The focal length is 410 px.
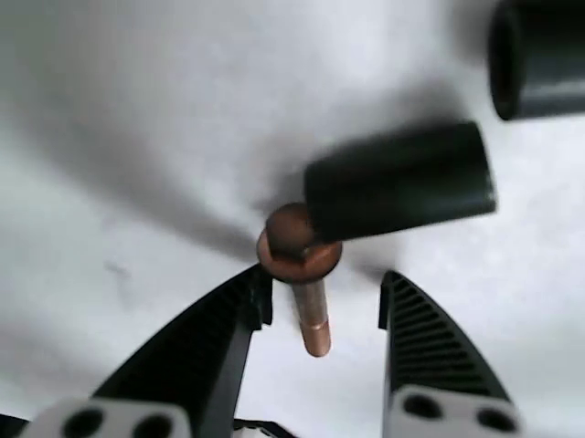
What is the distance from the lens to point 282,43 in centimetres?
8.6

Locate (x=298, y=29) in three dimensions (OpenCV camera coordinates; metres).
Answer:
(0.001, -0.038, 0.084)

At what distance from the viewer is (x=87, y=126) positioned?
104 millimetres

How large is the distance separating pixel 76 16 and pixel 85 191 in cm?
5.1

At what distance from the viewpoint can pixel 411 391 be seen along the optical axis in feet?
0.255

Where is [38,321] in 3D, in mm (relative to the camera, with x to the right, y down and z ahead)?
(-109, 45, 178)

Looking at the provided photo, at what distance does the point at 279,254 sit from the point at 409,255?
0.139 ft

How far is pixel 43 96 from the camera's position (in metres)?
0.099

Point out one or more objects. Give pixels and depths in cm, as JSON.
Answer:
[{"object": "bolt", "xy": [308, 300], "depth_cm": 13.5}]

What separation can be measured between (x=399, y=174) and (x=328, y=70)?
0.091 ft

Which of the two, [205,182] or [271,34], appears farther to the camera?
[205,182]

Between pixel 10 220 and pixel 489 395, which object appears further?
pixel 10 220

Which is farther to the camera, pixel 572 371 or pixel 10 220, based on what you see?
pixel 572 371

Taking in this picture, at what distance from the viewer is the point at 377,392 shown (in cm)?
20.7

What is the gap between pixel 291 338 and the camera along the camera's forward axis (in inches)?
6.87

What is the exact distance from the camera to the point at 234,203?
4.68 inches

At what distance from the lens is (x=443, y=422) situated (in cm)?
7.1
